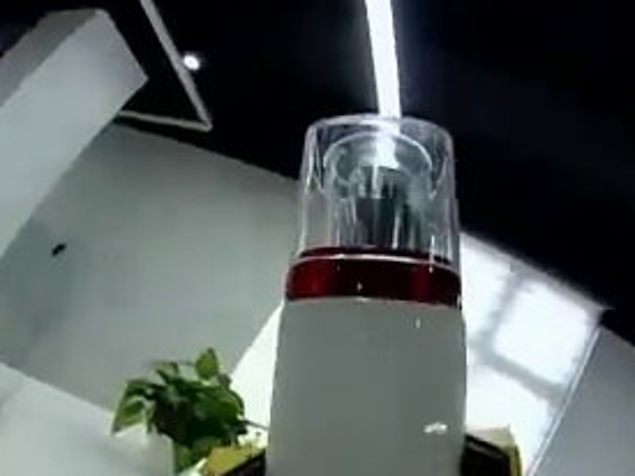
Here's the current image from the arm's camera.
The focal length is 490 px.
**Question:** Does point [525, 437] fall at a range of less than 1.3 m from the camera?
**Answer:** nope

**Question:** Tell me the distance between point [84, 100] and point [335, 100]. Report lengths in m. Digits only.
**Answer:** 1.59

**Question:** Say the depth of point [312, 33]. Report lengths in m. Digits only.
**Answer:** 2.71

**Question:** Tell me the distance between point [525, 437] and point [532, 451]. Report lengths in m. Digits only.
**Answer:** 0.09

